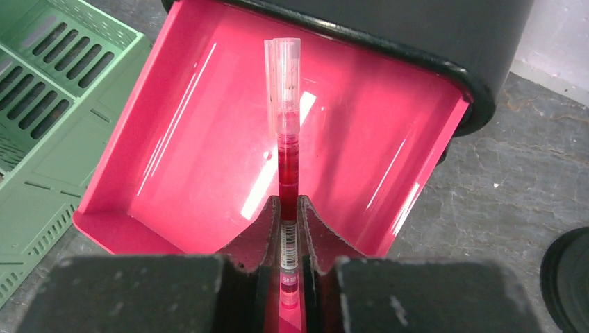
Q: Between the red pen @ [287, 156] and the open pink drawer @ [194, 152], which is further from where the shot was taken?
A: The farther one is the open pink drawer.
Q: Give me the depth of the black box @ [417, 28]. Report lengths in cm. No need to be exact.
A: Looks like 13cm.
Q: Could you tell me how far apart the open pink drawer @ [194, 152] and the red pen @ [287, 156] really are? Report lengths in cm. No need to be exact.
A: 9cm
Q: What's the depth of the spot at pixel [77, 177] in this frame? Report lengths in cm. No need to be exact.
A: The camera is 29cm from the spot at pixel [77, 177].
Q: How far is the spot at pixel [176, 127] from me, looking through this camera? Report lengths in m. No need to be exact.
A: About 0.20m.
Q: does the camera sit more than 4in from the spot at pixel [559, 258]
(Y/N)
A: Y
